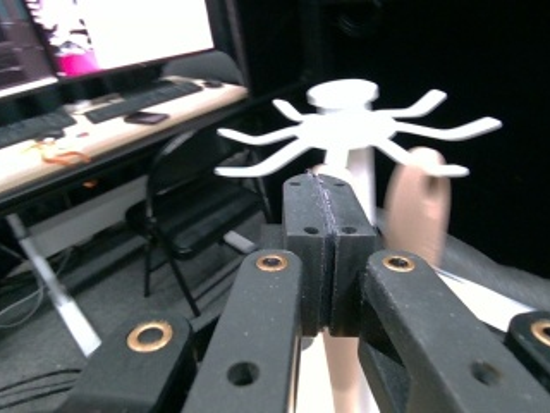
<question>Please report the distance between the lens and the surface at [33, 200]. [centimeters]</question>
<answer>90.8cm</answer>
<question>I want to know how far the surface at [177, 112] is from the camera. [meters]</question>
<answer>1.290m</answer>
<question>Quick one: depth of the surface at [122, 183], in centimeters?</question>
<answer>173.4cm</answer>
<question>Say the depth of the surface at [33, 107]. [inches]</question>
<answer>56.7in</answer>
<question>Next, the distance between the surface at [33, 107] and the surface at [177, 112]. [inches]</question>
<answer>23.8in</answer>
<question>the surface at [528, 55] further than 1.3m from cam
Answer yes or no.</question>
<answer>no</answer>
